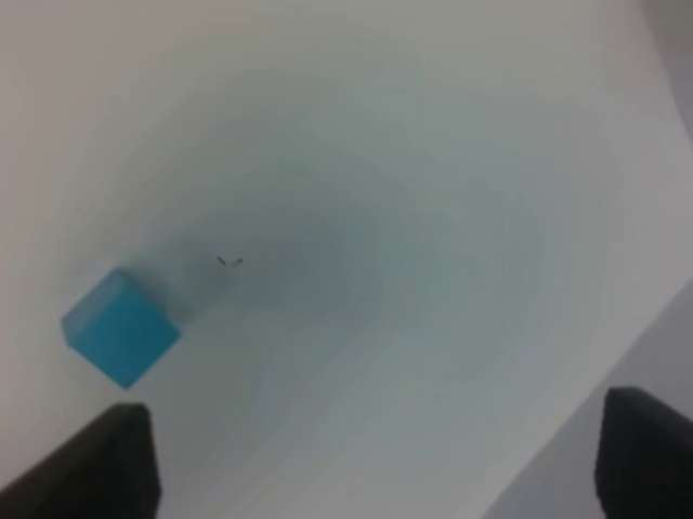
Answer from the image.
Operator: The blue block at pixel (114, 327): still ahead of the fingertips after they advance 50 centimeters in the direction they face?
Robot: No
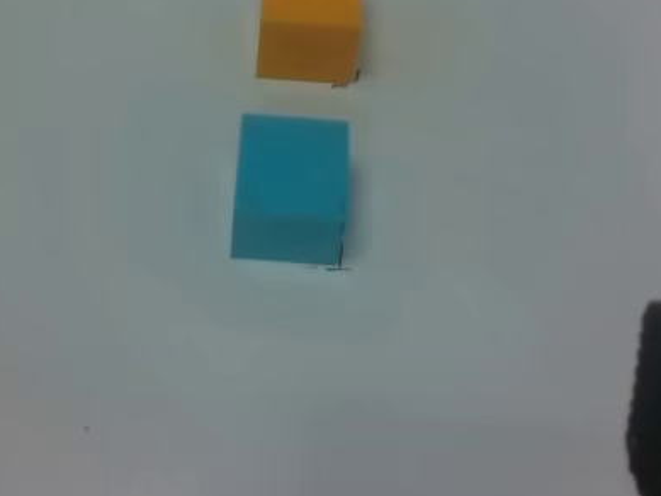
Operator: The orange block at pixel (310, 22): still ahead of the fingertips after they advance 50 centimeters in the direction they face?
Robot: No
